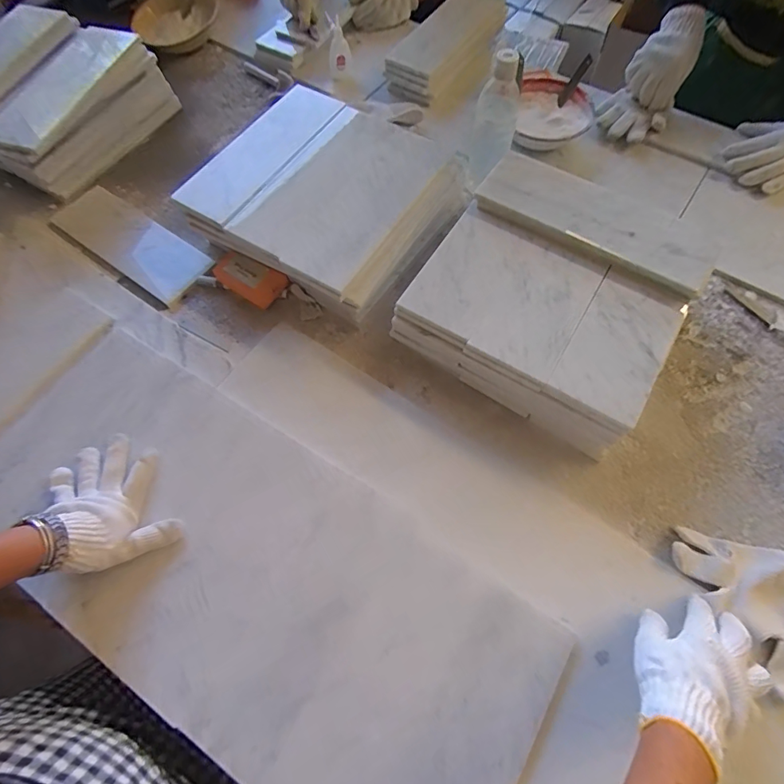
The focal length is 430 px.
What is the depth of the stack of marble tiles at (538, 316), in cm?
55.6
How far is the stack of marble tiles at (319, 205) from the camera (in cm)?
65.8
